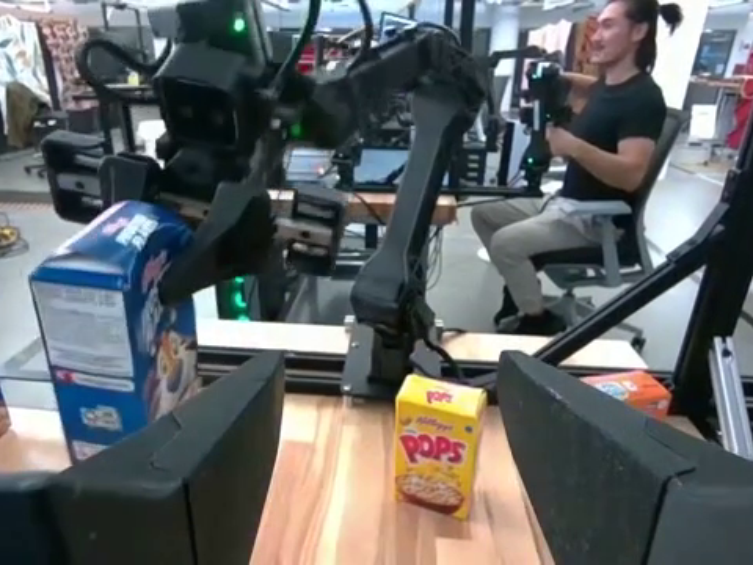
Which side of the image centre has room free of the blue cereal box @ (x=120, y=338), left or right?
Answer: Right.
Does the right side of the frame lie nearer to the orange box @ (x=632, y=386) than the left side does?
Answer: Yes.
